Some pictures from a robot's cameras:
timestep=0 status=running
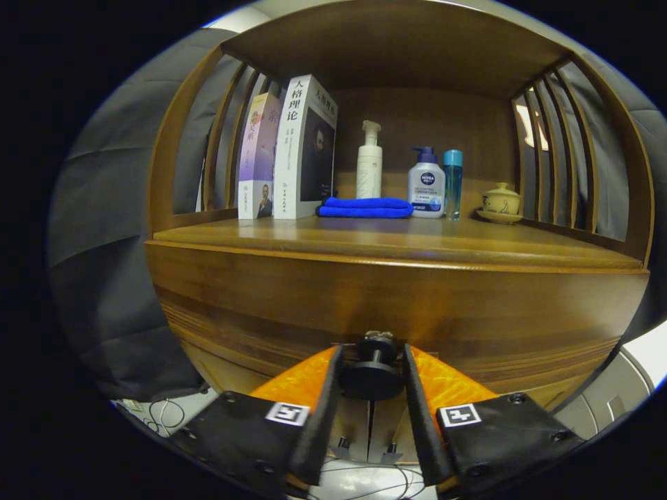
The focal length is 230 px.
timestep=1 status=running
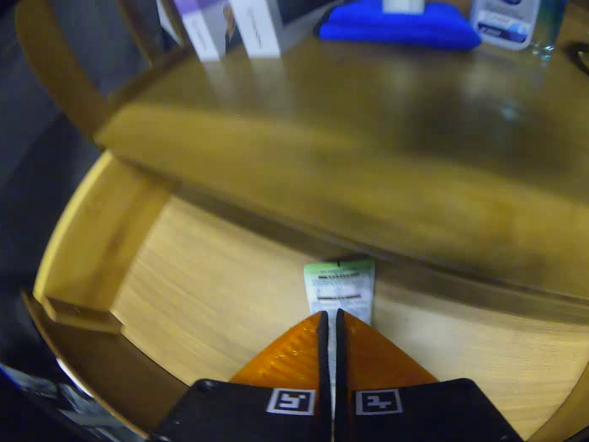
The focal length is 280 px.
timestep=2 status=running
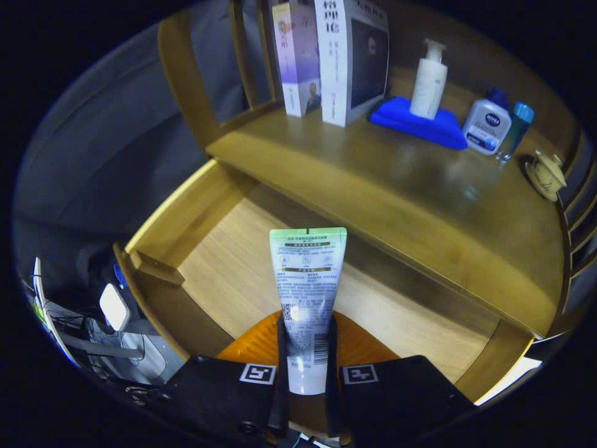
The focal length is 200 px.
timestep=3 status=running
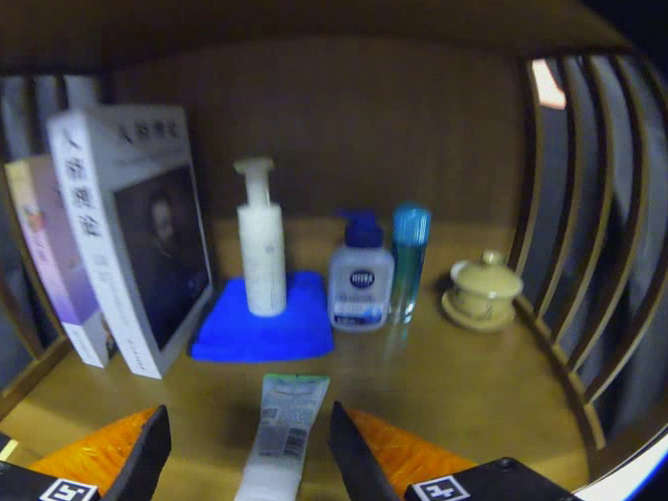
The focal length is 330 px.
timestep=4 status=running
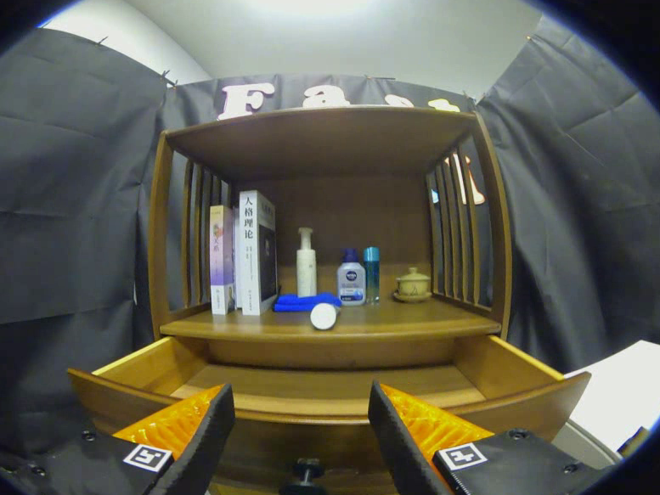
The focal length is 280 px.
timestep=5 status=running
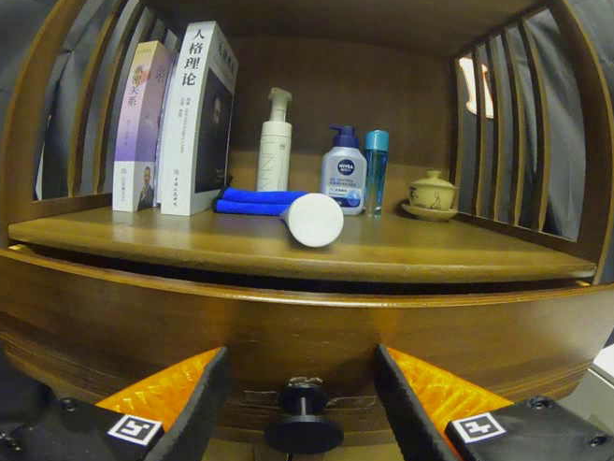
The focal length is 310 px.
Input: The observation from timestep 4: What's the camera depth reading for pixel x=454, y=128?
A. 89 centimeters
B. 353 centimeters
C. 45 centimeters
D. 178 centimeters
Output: C.
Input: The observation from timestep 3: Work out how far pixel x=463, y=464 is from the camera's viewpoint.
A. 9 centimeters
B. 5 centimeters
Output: A.
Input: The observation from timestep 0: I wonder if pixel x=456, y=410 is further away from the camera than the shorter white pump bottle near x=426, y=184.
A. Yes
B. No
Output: B.
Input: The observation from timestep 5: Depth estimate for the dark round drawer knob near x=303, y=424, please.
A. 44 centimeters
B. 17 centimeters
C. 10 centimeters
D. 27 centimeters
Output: C.
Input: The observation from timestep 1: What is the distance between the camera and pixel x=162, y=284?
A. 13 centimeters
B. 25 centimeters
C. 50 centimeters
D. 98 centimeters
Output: B.
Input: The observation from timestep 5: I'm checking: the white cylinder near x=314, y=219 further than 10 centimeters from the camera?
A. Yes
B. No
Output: A.
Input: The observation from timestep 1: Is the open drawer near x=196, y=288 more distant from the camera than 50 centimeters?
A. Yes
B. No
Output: B.
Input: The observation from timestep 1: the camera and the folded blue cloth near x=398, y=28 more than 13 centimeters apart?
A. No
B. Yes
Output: B.
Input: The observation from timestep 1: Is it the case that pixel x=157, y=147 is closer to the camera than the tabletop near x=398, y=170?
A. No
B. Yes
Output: A.
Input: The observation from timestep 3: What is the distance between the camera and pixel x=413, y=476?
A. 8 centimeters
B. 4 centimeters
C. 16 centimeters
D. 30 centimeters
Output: A.
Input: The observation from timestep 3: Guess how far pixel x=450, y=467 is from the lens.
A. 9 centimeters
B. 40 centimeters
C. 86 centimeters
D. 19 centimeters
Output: A.
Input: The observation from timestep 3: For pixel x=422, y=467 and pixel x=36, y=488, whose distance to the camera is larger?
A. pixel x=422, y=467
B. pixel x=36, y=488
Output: A.
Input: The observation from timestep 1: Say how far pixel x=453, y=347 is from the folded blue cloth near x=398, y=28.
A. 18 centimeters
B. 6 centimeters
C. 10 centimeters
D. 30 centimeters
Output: D.
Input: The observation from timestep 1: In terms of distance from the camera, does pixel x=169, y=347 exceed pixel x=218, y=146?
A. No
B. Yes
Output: B.
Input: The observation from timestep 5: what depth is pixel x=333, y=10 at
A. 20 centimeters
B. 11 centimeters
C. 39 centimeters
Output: C.
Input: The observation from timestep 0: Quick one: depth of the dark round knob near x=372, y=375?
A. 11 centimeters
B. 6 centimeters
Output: A.
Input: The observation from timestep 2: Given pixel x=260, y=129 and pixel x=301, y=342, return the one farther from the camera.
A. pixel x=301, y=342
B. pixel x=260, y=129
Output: B.
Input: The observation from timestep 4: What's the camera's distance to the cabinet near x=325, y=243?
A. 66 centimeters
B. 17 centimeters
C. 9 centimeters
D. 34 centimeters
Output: A.
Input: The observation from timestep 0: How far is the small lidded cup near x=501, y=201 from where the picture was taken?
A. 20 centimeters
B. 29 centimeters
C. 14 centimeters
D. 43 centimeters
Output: B.
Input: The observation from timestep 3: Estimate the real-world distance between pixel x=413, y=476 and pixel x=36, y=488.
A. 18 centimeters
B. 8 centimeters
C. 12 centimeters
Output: C.
